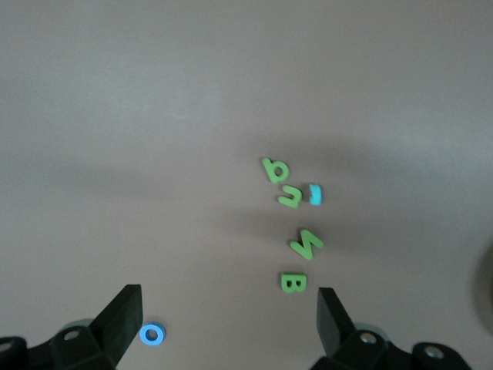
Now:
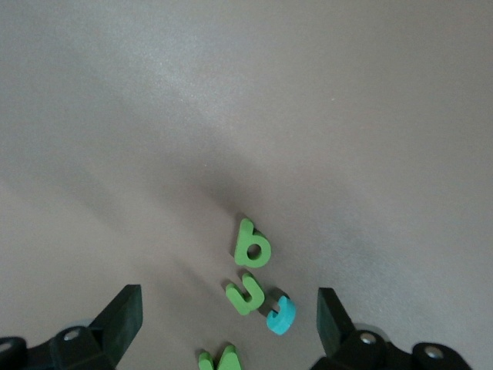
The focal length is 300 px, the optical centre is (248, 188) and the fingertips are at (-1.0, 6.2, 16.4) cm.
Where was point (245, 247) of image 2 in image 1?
[272, 172]
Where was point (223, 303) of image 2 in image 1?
[282, 208]
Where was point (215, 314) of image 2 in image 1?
[282, 217]
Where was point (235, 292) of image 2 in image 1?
[284, 198]
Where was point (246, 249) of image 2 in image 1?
[273, 173]
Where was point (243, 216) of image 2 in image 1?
[262, 158]
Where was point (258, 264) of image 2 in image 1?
[285, 176]
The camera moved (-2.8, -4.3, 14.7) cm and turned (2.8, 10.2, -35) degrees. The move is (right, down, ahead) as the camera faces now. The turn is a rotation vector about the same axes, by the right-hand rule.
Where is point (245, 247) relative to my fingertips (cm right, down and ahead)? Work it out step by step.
Match in image 1: (272, 172)
Lens distortion: small
With the camera's turn undone = (272, 172) rotated by (-2.8, -10.2, 35) degrees = (222, 187)
Shift in y = 187 - 247 = -60 px
Pixels from centre = 187 - 188 = -1 px
Depth = (focal length * move down - pixels from centre * move ahead) / shift = (300 * (-4.3) - (-1) * 14.7) / (-60) = (-1290 - (-14.7)) / (-60) = -1275.3 / (-60) = 21.3 cm
Right of the camera = (x - centre x) * depth / focal length = (245 - 248) * 21.3 / 300 = -0.2 cm
Down from the camera = (y - centre y) * depth / focal length = (247 - 188) * 21.3 / 300 = 4.2 cm
From the fingertips = (right, down, depth) - fingertips = (-0.2, 4.2, 21.3) - (-1.0, 6.2, 16.4) = (0.8, -2.0, 4.9) cm
Between the fingers? no
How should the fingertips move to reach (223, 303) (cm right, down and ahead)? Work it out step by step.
Match in image 1: (282, 208)
Lens distortion: small
With the camera's turn undone = (282, 208) rotated by (-2.8, -10.2, 35) degrees = (210, 222)
Shift in y = 222 - 303 = -81 px
Pixels from centre = 222 - 188 = 34 px
Depth = (focal length * move down - pixels from centre * move ahead) / shift = (300 * (-4.3) - 34 * 14.7) / (-81) = (-1290 - 499.8) / (-81) = -1789.8 / (-81) = 22.1 cm
Right of the camera = (x - centre x) * depth / focal length = (223 - 248) * 22.1 / 300 = -1.8 cm
Down from the camera = (y - centre y) * depth / focal length = (303 - 188) * 22.1 / 300 = 8.5 cm
From the fingertips = (right, down, depth) - fingertips = (-1.8, 8.5, 22.1) - (-1.0, 6.2, 16.4) = (-0.8, 2.3, 5.7) cm
Between the fingers? no
